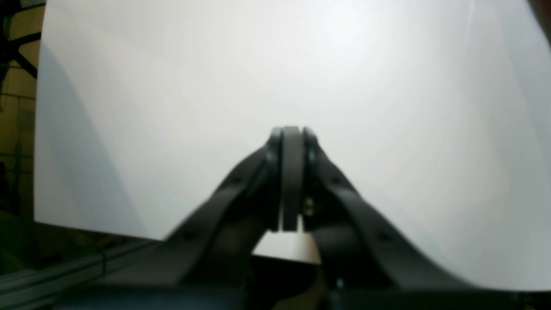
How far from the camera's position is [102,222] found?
0.730 ft

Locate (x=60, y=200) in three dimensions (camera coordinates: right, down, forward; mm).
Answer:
(-216, 45, 256)

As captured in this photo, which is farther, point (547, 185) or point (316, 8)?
point (316, 8)

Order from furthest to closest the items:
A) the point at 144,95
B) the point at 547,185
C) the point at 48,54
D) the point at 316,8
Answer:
the point at 48,54 → the point at 144,95 → the point at 316,8 → the point at 547,185

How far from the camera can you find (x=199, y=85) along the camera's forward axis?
179 millimetres

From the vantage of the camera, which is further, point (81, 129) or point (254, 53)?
point (81, 129)

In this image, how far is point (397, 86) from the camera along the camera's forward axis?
0.395 feet

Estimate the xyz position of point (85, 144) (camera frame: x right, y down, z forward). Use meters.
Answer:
(-0.178, -0.010, 0.240)

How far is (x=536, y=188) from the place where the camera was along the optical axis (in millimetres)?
95

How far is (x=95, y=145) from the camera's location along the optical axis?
23.3 cm

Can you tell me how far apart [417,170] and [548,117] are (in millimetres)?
54

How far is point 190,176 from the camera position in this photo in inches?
7.06

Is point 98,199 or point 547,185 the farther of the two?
point 98,199

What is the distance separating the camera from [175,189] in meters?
0.185

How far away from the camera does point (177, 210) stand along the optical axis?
184 mm

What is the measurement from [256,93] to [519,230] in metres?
0.146

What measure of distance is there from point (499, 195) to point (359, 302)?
4.08 inches

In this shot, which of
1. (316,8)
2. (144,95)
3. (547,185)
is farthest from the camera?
(144,95)

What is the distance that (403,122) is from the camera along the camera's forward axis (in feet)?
0.388

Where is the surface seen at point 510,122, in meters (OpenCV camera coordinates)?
(0.100, -0.014, 0.100)

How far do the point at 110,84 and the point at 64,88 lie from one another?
7.8 cm

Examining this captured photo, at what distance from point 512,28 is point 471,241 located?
9.4 cm

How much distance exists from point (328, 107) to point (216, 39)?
0.317 ft
